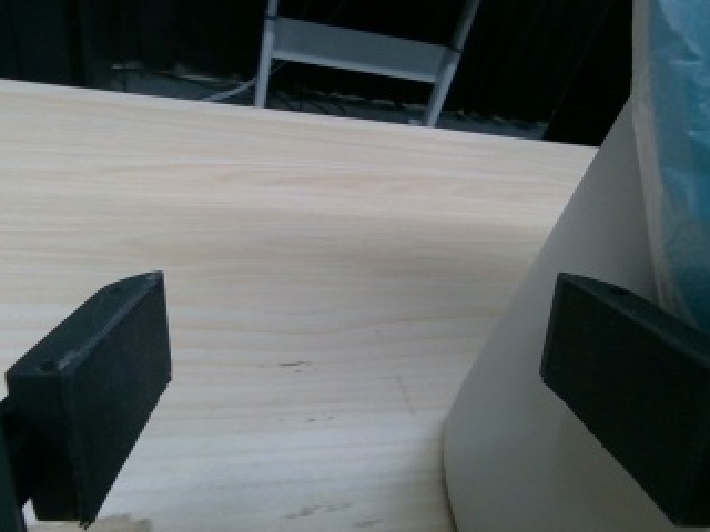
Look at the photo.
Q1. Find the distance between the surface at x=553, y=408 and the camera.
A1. 0.113 metres.

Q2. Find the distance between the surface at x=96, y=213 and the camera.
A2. 0.236 metres.

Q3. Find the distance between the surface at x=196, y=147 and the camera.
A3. 0.311 metres.

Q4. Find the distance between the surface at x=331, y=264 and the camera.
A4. 0.251 metres.

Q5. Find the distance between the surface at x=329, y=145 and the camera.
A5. 0.360 metres.

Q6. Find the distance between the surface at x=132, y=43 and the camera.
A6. 1.922 metres.

